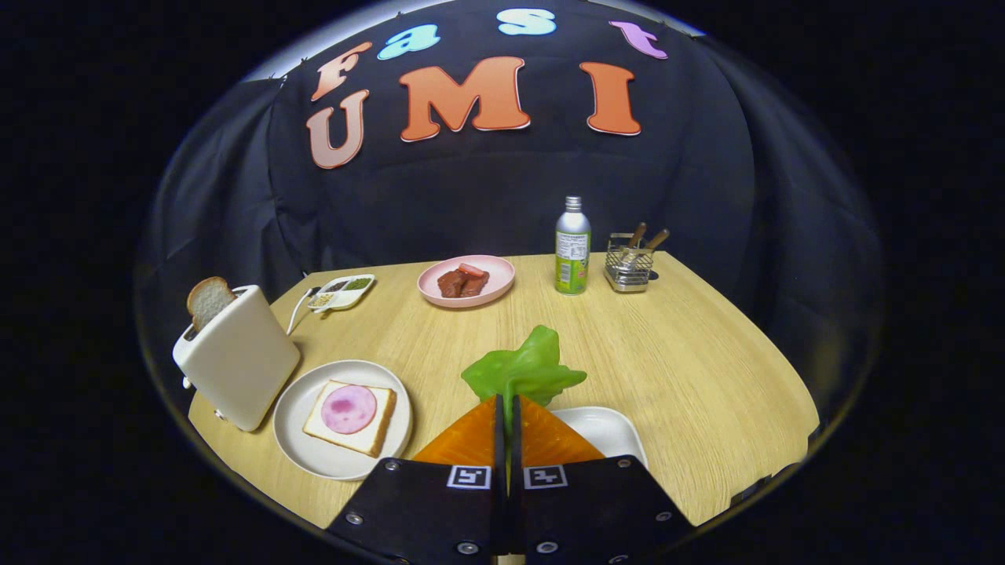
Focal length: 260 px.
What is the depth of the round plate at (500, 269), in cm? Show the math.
Actual span: about 21.3 cm
Opposite edges: (419, 290), (514, 272)
Span in the image = sqrt((514 - 419)^2 + (290 - 272)^2) = 97 px
Distance = focal length * actual span / span in the image = 260 * 21.3 / 97 = 57.1 cm
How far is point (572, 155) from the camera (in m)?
0.592
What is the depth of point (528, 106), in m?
0.512
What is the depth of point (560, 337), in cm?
38.1
